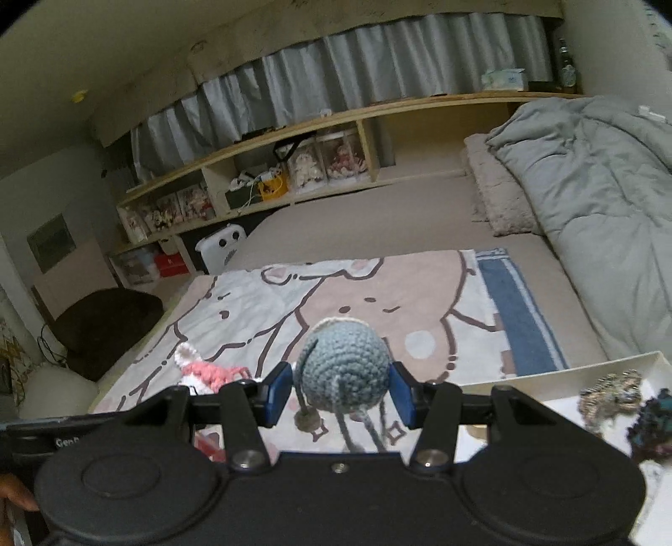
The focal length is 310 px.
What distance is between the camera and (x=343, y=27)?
0.991 meters

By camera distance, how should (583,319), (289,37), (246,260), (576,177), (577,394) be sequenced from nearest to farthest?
(577,394) → (583,319) → (576,177) → (246,260) → (289,37)

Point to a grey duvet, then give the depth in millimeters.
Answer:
[588, 189], 478 millimeters

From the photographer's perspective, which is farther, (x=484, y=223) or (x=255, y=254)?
(x=255, y=254)

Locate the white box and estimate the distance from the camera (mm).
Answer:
(559,376), 295 mm

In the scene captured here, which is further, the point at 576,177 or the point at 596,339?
the point at 576,177

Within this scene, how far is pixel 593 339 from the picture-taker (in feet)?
1.242

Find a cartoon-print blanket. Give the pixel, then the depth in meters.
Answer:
(378, 303), 0.576 meters

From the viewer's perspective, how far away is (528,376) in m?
0.306

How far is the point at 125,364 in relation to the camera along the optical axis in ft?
3.282

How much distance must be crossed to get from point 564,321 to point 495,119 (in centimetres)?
105.3

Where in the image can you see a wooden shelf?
[336, 122]

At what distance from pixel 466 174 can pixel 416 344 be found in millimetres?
813

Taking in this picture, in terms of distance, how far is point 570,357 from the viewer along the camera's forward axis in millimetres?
369

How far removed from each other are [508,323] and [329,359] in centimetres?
40.9

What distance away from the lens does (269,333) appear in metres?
0.572

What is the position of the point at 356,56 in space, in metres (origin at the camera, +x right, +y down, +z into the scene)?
(0.054, -1.037, 1.087)

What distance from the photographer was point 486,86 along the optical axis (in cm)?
93.3

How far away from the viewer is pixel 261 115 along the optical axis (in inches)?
52.49

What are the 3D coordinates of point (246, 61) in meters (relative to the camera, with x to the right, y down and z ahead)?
(-0.459, -1.087, 1.122)

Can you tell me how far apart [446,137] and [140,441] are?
1402 mm

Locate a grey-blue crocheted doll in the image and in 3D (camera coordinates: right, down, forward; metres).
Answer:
[345, 370], at (0.000, 0.030, 0.121)
